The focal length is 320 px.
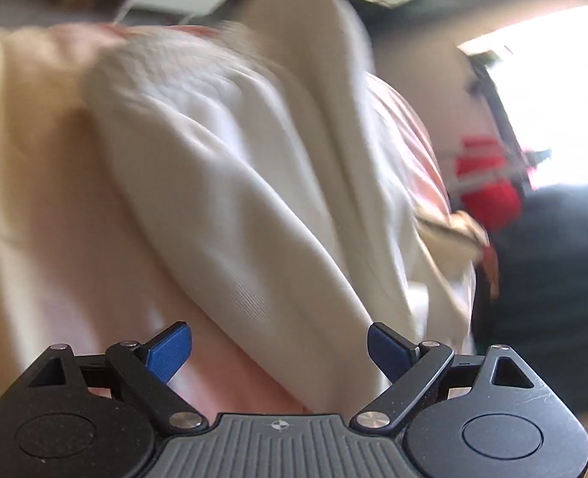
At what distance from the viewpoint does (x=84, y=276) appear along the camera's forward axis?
12.7 cm

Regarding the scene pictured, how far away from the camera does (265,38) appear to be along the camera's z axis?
0.24m

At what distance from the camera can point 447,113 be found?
1.51 metres

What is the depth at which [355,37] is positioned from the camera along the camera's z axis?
0.26 m

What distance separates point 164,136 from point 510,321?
1996mm

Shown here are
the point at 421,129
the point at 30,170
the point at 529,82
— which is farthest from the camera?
the point at 529,82

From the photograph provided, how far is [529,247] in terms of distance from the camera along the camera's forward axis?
136.0 cm

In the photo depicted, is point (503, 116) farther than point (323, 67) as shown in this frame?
Yes

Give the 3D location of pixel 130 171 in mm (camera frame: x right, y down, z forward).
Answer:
(-78, -33, 137)

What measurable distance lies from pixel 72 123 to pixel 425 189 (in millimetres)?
537

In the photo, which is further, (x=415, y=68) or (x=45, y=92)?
(x=415, y=68)

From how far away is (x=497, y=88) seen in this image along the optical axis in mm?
1387

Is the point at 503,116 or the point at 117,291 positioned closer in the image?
the point at 117,291

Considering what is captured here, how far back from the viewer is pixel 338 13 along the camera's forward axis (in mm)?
253

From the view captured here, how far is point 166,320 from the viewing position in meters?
0.15

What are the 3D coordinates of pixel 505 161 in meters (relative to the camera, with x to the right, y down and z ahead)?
(0.834, -0.309, 1.039)

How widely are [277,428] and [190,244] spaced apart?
108 millimetres

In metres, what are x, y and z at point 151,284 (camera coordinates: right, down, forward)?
(-0.073, 0.023, 0.153)

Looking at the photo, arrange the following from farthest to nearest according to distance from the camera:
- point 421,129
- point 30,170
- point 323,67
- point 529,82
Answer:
point 529,82 > point 421,129 > point 323,67 > point 30,170

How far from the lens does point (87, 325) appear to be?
0.399 ft

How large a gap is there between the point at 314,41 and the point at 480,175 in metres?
1.07

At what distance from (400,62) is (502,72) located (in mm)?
623

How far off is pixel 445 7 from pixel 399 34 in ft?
1.12
